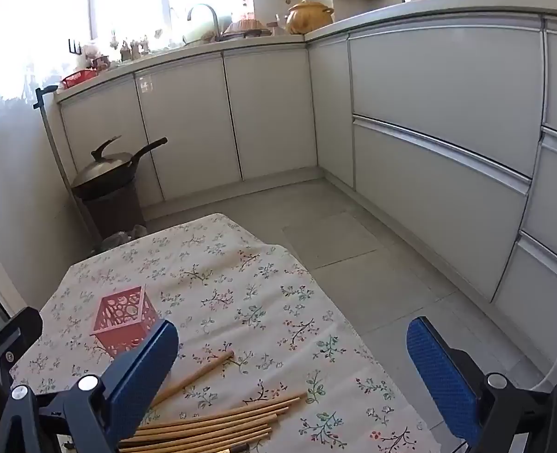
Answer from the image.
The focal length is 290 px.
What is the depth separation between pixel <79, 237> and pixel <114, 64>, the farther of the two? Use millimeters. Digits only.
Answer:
335
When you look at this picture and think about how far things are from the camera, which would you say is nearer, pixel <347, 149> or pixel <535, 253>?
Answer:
pixel <535, 253>
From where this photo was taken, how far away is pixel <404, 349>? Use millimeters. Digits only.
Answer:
591
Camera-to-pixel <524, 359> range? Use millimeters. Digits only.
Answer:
453
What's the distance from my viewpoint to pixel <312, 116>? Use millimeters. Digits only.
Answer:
1356
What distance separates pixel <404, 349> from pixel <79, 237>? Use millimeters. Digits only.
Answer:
1302
